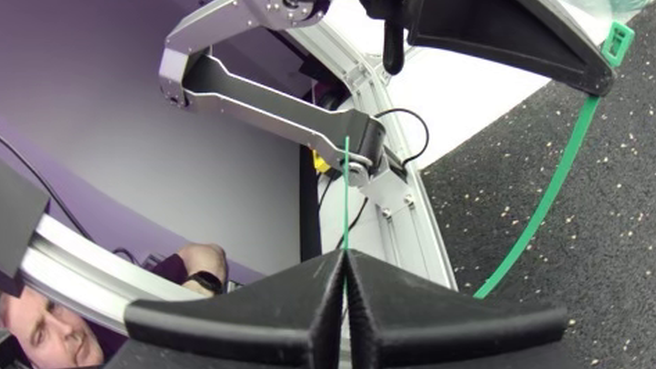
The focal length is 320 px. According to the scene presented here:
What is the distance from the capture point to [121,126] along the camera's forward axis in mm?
1307

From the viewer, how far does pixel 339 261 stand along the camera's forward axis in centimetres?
9.6

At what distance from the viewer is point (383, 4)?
12.0cm

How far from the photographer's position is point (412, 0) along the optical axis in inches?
4.32

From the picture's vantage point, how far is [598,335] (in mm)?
196

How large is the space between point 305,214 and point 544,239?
175.6 cm

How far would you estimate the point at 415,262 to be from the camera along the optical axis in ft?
1.284

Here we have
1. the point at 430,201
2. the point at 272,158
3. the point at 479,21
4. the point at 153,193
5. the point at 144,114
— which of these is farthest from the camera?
the point at 272,158

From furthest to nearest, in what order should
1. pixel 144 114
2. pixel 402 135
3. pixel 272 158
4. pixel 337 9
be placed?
pixel 272 158 → pixel 144 114 → pixel 337 9 → pixel 402 135

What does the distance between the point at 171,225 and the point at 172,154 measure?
0.403 m

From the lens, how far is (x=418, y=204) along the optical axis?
0.433 metres

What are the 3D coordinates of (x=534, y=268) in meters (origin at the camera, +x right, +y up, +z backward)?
(0.228, -0.097, -0.288)

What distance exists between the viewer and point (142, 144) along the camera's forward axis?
4.478 feet

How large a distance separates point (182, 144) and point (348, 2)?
1.263 meters

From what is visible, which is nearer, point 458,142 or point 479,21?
point 479,21

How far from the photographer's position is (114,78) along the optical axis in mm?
1395

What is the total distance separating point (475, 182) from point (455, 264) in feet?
0.391

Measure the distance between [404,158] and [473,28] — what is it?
16.05 inches

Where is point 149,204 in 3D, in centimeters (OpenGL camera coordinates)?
(-79.9, -9.5, -124.5)

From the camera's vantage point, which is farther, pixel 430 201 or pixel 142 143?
pixel 142 143

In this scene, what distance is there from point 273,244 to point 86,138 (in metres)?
1.132

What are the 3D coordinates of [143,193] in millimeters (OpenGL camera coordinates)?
(-832, -47, -1248)

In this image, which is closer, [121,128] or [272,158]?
[121,128]
